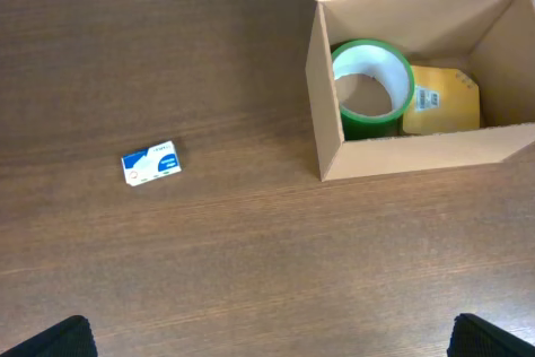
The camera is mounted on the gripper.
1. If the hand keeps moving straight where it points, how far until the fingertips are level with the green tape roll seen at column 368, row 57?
13.0 inches.
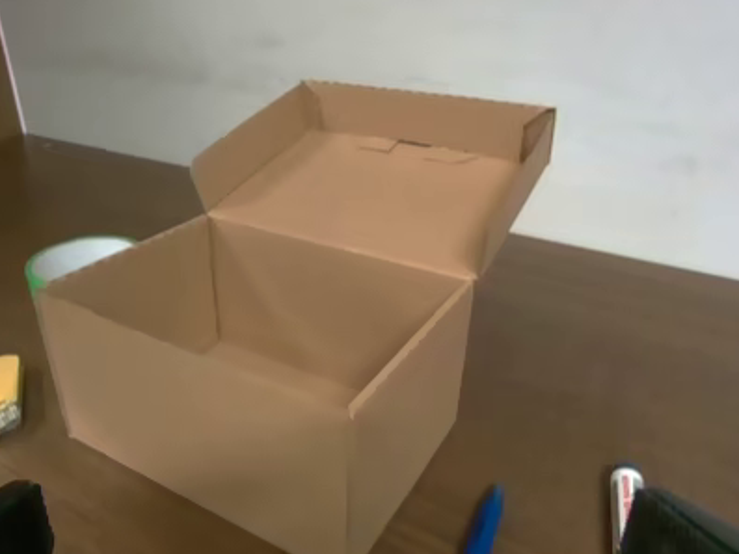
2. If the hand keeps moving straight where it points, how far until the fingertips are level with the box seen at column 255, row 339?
12.3 inches.
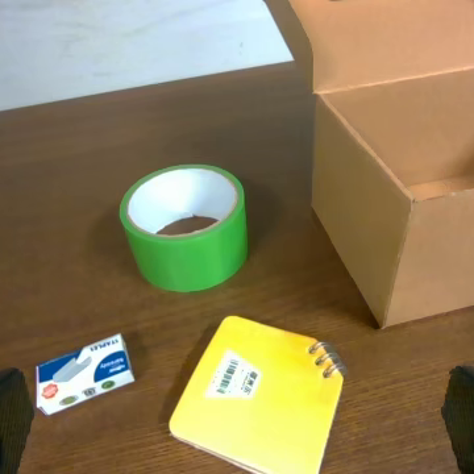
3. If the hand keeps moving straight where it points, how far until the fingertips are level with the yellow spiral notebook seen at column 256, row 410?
3.6 inches.
